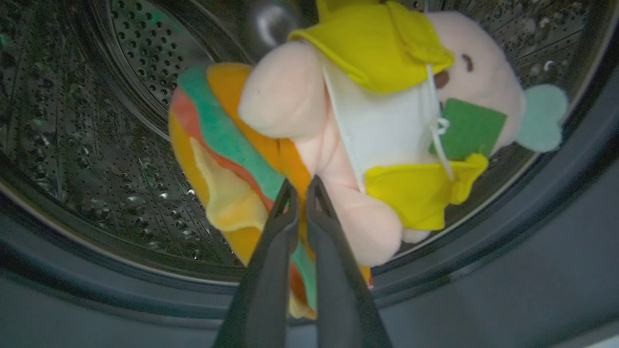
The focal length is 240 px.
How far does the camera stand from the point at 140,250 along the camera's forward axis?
18.6cm

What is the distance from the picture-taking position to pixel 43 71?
23.0 centimetres

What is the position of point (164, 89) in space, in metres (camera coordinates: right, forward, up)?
(-0.219, 0.361, 0.121)

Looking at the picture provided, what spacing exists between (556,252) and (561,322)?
1.37 inches

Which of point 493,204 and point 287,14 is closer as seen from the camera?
point 493,204

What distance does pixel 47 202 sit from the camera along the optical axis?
0.143m

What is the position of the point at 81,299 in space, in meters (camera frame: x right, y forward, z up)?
(-0.134, 0.134, -0.079)

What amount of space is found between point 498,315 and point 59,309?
248 mm

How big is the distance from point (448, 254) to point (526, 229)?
5.3 centimetres

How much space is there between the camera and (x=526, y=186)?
0.139 m

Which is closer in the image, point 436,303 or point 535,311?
point 535,311

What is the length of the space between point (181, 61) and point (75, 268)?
31.2cm

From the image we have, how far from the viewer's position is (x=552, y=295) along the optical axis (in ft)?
0.381

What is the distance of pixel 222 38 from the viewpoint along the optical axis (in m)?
0.348

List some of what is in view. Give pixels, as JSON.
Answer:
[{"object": "washing machine", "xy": [96, 121]}, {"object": "plush toy", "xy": [348, 121]}]

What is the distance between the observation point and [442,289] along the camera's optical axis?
0.532 feet

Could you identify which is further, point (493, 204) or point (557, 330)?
point (493, 204)

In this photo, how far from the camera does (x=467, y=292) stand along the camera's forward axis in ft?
0.493
